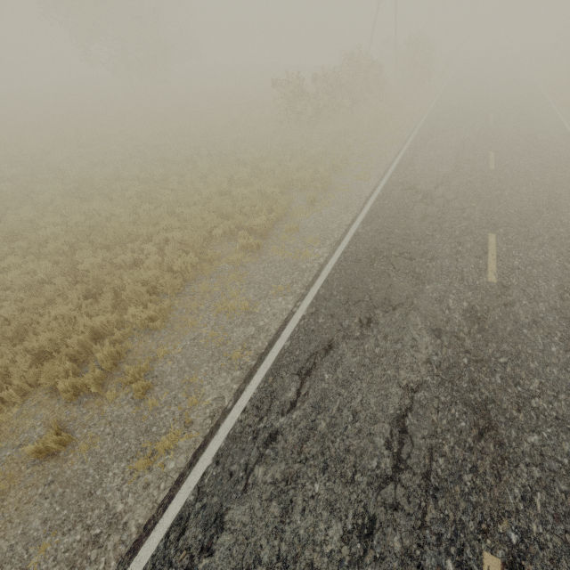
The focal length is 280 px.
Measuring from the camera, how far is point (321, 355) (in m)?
5.40

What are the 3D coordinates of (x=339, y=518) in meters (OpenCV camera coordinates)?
(0.69, 2.94, 3.58)

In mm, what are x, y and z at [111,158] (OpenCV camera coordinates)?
(-8699, -6374, 14312)

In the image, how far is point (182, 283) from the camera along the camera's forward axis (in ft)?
23.7

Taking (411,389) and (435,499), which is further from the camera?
(411,389)

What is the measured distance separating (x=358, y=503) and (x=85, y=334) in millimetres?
5988

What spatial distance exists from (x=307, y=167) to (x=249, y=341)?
30.6 ft

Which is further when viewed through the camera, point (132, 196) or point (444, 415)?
point (132, 196)

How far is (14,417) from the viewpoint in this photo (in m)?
5.05

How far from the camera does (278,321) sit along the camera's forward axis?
629cm

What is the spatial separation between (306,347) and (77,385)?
13.9 ft

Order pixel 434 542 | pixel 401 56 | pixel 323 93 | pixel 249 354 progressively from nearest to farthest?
pixel 434 542
pixel 249 354
pixel 323 93
pixel 401 56

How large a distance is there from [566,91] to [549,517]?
32.7m

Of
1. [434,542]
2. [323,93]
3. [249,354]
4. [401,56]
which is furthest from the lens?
[401,56]

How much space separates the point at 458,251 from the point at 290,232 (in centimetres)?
470

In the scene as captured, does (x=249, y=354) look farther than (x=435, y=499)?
Yes

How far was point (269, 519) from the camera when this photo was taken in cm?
363

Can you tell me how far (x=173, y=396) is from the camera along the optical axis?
16.9ft

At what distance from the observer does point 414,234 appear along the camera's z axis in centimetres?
820

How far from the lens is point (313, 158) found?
14312mm

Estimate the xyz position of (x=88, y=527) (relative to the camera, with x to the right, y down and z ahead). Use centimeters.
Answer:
(-264, 326, 383)

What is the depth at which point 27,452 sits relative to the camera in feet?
14.2
